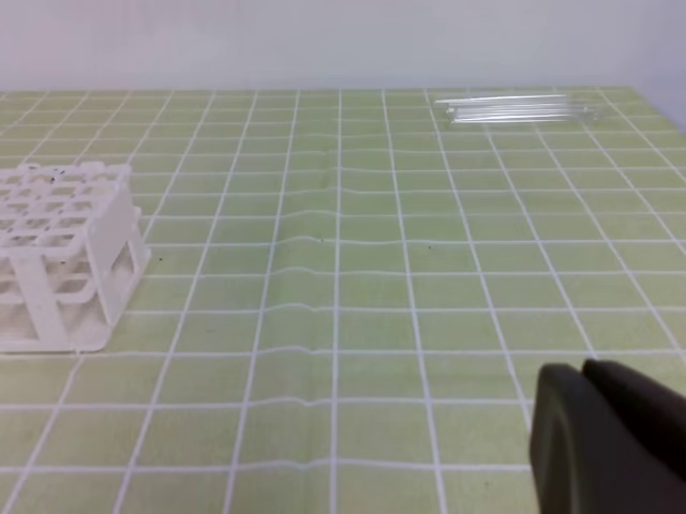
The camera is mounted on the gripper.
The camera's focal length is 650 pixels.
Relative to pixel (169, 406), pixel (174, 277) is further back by 0.097 meters.
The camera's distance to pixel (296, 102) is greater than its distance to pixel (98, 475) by 0.417 meters.
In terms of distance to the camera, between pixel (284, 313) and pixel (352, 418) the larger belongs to pixel (284, 313).
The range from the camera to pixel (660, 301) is 0.399 meters.
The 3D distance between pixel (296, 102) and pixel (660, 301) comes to 0.441 meters.
